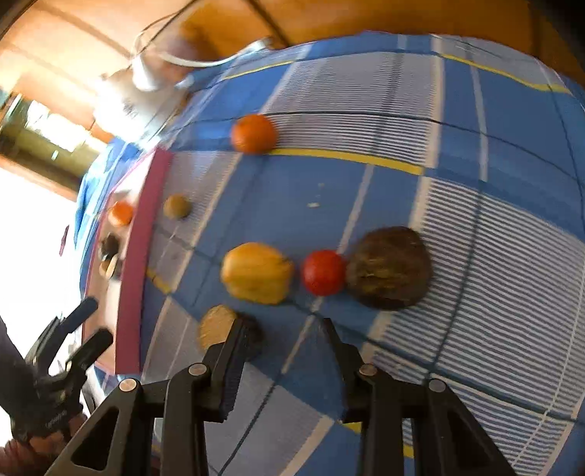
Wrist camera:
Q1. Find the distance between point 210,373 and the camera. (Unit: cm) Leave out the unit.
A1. 6.9

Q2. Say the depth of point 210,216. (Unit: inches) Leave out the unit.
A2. 8.4

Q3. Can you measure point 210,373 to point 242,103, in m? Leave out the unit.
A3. 0.294

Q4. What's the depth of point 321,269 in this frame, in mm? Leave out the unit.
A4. 123

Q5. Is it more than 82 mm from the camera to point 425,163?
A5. yes

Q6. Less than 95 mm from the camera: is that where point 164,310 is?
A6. no

